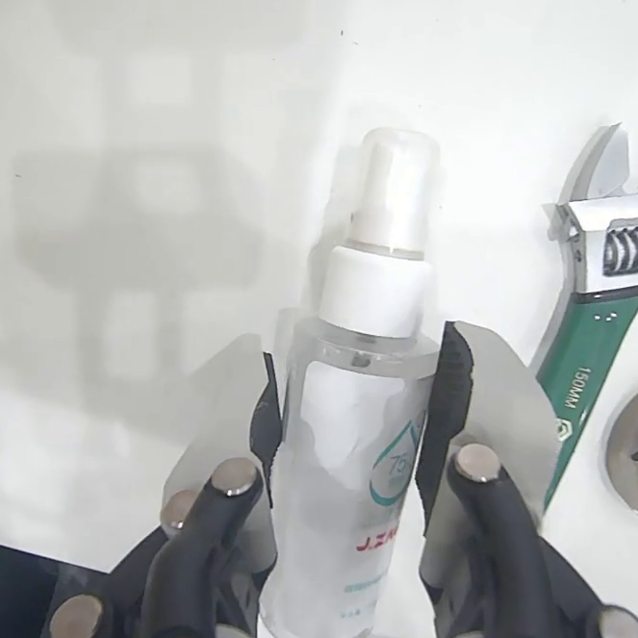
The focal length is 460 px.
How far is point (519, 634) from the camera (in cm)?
6.1
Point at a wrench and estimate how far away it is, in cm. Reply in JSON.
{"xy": [610, 299], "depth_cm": 13.1}
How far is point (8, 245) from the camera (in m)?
0.139
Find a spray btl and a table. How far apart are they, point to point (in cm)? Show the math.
Spray btl: at (348, 450), depth ≈ 11.0 cm
Table: at (147, 66), depth ≈ 12.6 cm
Difference across the image ≈ 11.9 cm
Depth difference = 12.6 - 11.0 = 1.6 cm
Distance = √(difference across the image² + depth difference²) = √(11.9² + 1.6²) = 12.0 cm
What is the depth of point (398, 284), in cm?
11.0
